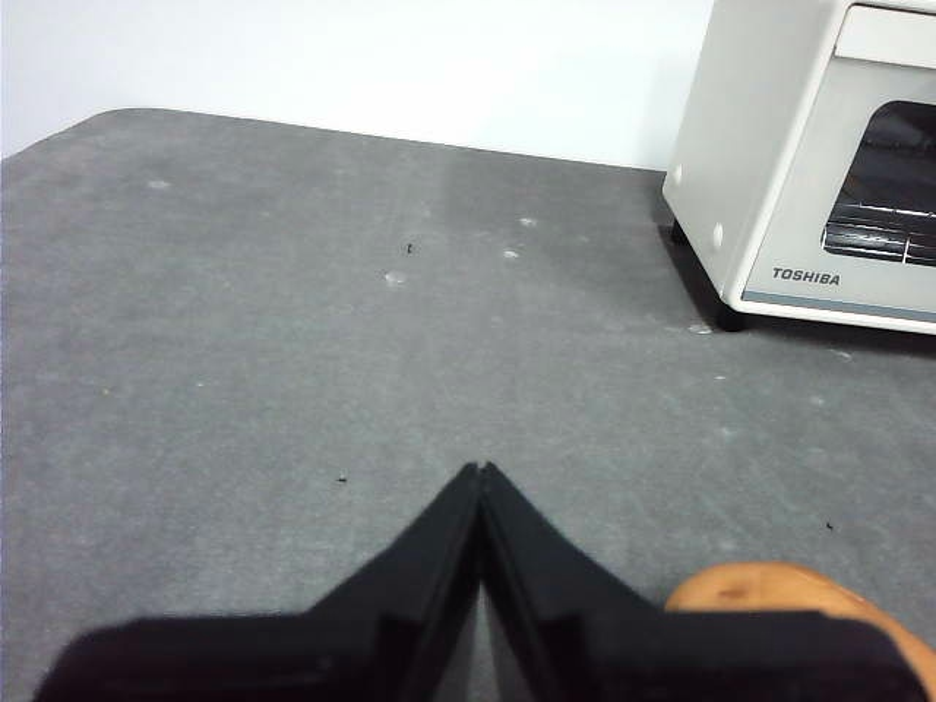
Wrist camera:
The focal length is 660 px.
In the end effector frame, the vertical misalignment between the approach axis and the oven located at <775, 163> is 0.040 metres up.
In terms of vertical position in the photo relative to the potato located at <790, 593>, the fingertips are further up.
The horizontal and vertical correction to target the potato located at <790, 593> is 0.093 metres right and 0.068 metres down.
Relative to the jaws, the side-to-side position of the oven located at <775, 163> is 0.162 metres right.
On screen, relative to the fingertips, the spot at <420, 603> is lower.
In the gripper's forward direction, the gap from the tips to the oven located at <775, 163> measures 0.276 metres.
